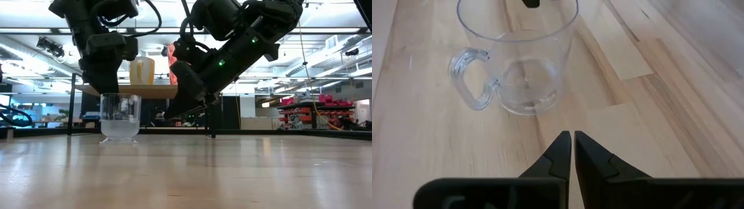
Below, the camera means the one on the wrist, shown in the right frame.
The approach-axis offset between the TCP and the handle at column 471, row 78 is 8.8 cm.
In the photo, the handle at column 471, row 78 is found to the left of the gripper.
